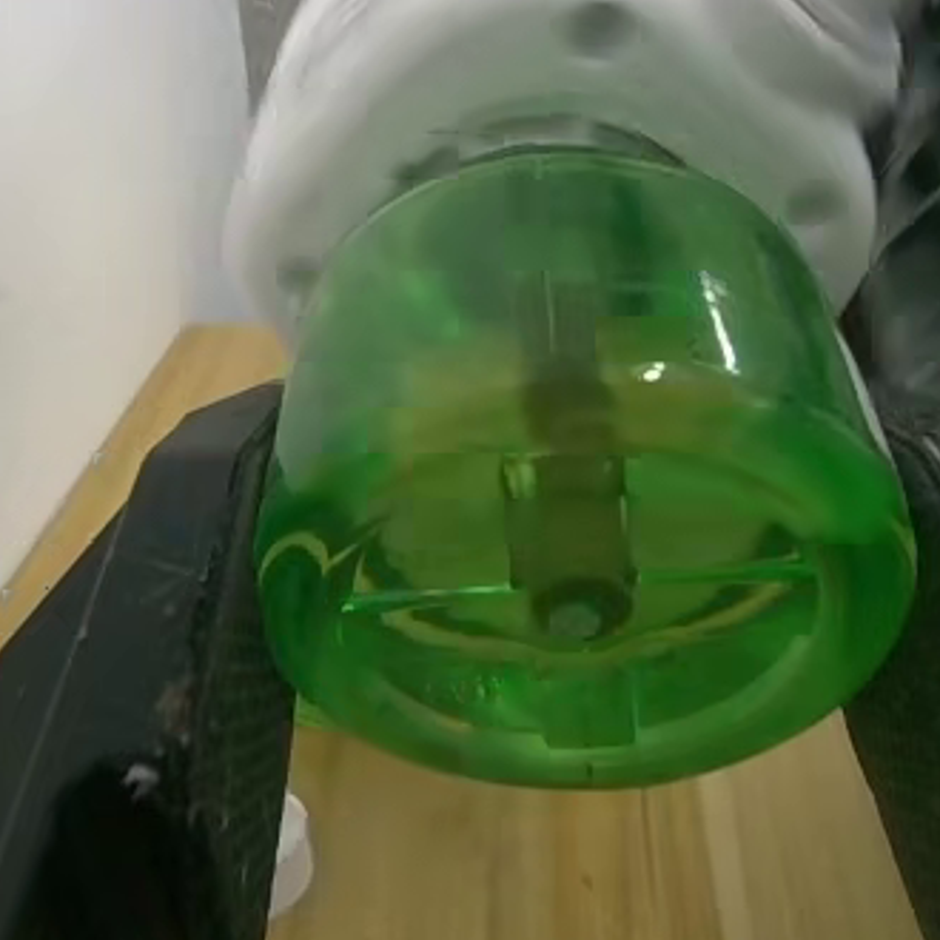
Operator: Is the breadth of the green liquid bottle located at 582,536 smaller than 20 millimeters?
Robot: Nope.
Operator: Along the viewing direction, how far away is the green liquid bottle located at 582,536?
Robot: Depth: 0.070 meters.
